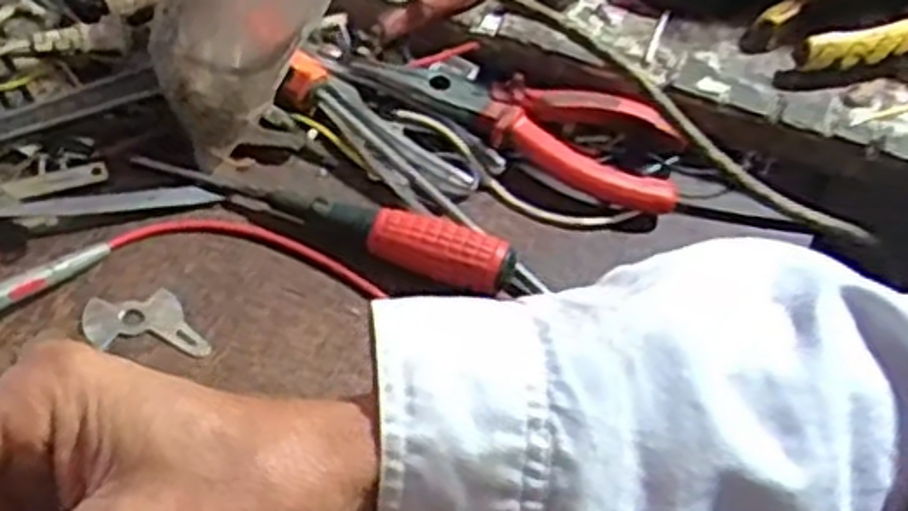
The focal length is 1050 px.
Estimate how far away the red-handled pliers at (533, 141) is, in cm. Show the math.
Edges: (346, 64), (675, 145)
Real span parallel to the image plane ~ 15.1 cm
Apparent span = sqrt((675 - 346)**2 + (145 - 64)**2) = 339 px
Distance = focal length * real span / apparent span = 1050 * 15.1 / 339 = 46.8 cm
